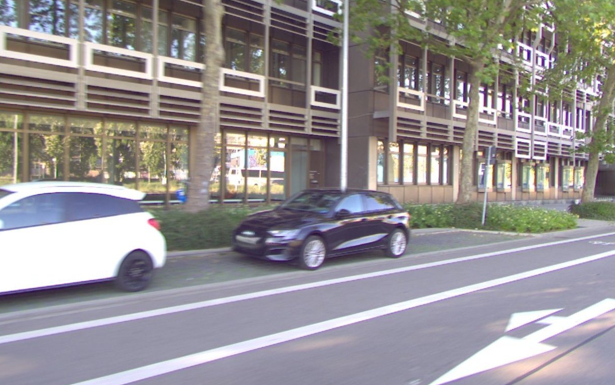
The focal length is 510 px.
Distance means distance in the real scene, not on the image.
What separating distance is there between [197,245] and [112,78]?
25.2 ft

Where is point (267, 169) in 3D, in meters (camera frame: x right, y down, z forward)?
(-1.73, -0.96, 21.81)

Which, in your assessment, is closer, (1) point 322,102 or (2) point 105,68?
(2) point 105,68

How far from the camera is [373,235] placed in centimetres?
1044

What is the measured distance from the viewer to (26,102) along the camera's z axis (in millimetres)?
13559

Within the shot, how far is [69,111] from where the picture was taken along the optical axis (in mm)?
15433

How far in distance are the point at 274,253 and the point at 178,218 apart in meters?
3.00

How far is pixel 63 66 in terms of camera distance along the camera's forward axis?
15243mm

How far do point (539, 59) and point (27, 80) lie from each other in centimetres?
2972

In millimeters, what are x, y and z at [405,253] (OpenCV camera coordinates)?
(2162, 1298, 11568)

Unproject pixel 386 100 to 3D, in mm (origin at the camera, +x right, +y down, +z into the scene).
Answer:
(3564, -4027, 23364)

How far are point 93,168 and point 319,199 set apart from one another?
21.9 meters

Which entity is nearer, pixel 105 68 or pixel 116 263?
pixel 116 263

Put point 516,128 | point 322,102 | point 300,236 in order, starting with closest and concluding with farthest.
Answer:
point 300,236 < point 322,102 < point 516,128

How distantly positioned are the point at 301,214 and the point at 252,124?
10755 mm

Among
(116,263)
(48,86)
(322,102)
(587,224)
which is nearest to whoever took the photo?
(116,263)

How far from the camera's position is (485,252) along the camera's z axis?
12.2 m

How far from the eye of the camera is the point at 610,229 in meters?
19.3

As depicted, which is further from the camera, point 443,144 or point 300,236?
point 443,144

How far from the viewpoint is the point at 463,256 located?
11418mm

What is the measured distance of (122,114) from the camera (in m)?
16.8

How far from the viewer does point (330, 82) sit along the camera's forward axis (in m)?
24.1

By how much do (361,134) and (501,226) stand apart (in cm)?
753
